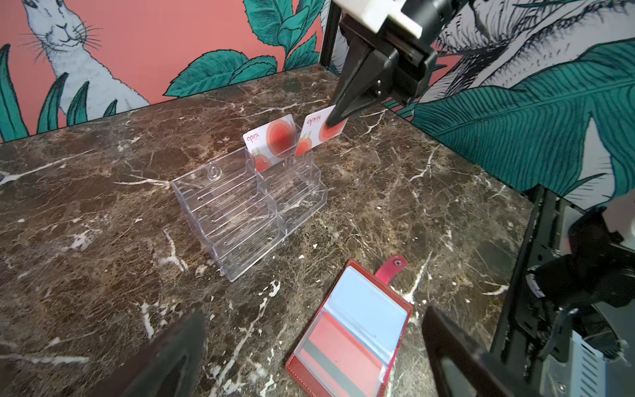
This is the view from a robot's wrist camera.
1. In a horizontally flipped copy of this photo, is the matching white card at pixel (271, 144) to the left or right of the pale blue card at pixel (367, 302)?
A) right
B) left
A
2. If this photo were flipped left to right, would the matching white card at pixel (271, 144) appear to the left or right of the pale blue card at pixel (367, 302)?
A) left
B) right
B
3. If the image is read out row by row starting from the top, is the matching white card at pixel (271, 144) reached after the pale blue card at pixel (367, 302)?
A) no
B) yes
A
